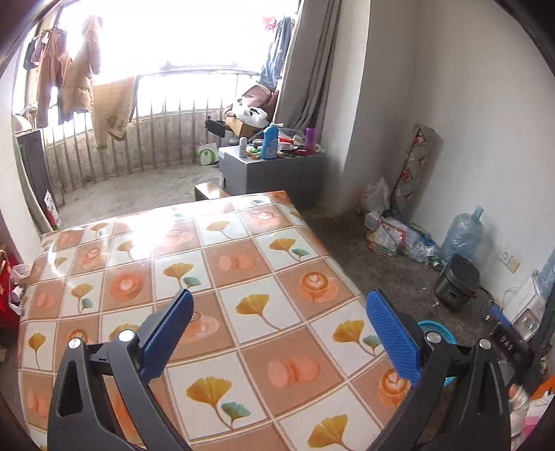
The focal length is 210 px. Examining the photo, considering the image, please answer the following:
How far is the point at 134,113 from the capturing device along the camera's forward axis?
1.497 m

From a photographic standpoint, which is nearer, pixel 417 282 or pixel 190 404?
pixel 190 404

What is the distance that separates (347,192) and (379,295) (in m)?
1.414

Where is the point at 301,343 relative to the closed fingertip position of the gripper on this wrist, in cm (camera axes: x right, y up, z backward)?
(3.2, -10.5, -11.4)

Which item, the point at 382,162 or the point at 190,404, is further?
the point at 382,162

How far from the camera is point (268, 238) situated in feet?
1.344

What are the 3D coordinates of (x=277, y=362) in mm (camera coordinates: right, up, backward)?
(1, -153, -221)

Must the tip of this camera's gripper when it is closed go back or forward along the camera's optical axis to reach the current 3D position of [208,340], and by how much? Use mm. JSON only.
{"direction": "forward", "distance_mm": 103}

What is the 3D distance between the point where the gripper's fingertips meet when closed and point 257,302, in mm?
175

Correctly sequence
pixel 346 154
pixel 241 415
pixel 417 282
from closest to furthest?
pixel 241 415 < pixel 417 282 < pixel 346 154

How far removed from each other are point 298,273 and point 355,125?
3.745 ft

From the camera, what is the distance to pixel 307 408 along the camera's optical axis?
0.173 meters

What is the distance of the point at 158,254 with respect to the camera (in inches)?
13.45

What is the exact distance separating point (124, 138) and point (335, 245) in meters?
2.154

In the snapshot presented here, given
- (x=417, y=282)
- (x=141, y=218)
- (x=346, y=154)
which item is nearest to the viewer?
(x=141, y=218)

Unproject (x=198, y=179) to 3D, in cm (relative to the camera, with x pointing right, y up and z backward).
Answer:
(-70.0, 47.8, -177.6)

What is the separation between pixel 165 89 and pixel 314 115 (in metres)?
1.488

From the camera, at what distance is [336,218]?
144.2cm

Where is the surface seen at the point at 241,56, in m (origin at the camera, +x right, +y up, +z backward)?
(-0.405, 2.025, -1.808)

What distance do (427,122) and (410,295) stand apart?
122.7cm

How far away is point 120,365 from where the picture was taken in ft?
0.150

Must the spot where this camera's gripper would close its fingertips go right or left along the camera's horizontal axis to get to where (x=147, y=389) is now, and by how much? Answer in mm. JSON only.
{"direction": "left", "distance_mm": 38}

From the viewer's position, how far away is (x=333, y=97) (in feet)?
3.850

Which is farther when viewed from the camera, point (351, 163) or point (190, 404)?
point (351, 163)

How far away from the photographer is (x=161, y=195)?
1483 mm

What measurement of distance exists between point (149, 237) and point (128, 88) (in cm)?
196.7

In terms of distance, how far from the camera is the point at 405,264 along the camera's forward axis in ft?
3.669
